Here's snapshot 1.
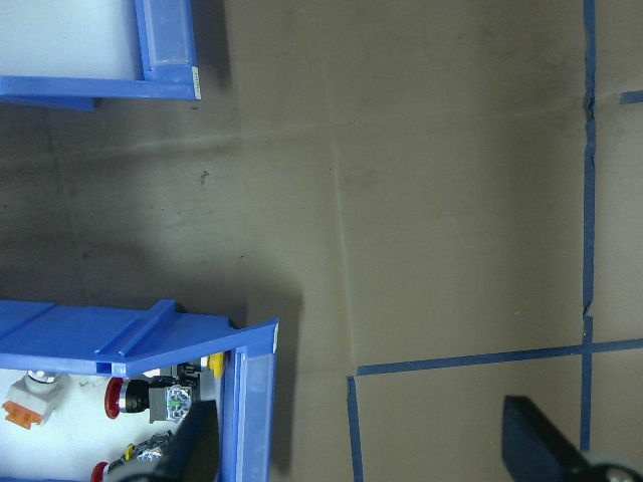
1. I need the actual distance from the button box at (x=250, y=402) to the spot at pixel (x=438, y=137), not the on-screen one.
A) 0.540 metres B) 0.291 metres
B)
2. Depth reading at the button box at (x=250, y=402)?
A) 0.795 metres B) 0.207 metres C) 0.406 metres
C)
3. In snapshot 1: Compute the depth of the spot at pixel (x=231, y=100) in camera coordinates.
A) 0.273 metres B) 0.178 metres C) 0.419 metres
C)
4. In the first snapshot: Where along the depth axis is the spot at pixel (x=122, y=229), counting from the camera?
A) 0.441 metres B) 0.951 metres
A)
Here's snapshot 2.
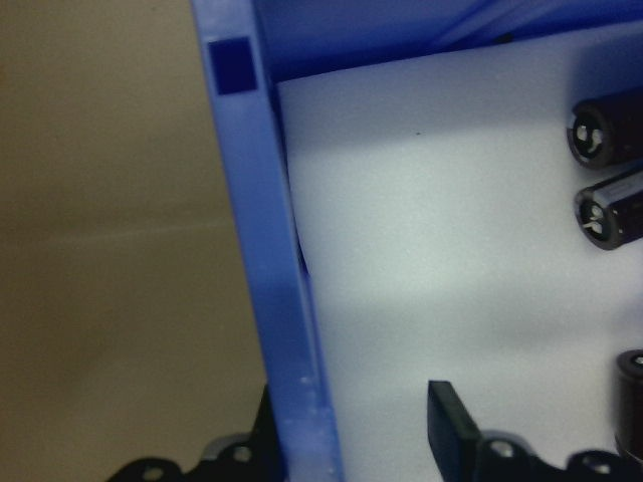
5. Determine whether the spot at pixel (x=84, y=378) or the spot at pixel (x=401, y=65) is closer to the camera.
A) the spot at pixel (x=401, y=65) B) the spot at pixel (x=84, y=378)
A)
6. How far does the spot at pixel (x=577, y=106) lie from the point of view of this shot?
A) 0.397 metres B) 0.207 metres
B)
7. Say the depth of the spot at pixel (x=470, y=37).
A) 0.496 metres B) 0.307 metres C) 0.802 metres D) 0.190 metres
D)
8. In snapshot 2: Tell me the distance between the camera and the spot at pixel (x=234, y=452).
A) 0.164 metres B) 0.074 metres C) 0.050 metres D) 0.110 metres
D)
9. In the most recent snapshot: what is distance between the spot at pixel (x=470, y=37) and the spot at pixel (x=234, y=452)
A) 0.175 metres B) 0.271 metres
A)
